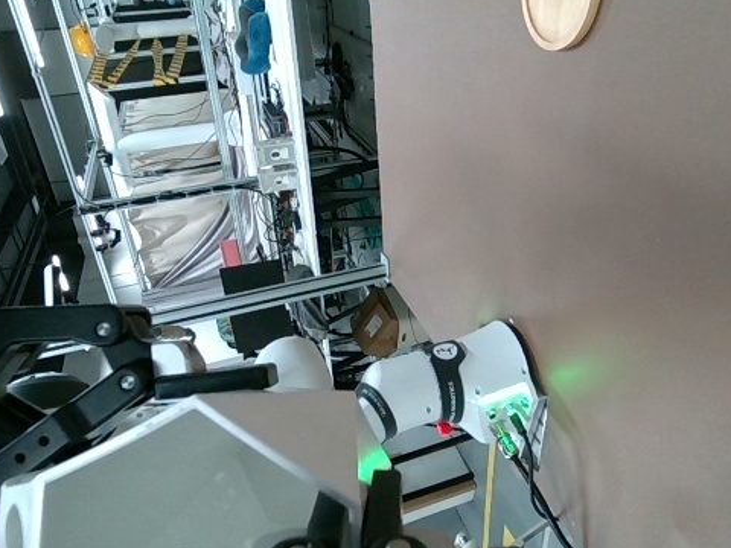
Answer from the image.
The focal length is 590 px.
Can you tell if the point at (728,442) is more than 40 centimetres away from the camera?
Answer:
yes
